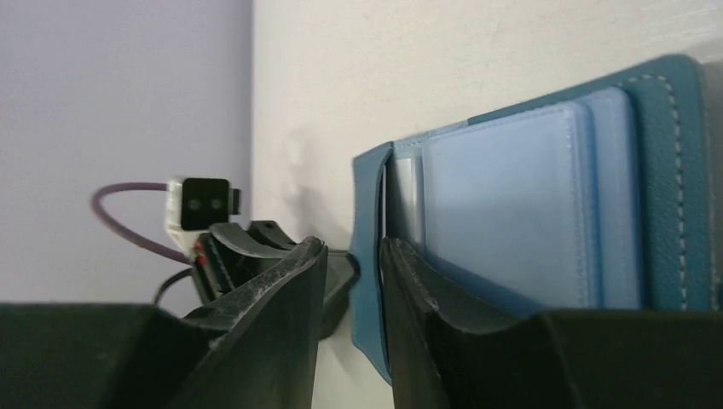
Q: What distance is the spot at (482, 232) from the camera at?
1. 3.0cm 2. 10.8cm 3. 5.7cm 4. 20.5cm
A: 2. 10.8cm
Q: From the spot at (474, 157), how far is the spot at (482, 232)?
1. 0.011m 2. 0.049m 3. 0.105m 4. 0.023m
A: 4. 0.023m
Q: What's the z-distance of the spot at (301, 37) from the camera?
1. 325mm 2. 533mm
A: 1. 325mm
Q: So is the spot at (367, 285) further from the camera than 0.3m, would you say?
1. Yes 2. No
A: 2. No
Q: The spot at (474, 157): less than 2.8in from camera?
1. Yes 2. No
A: 2. No
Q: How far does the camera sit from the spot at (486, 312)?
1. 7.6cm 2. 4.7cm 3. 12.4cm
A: 1. 7.6cm
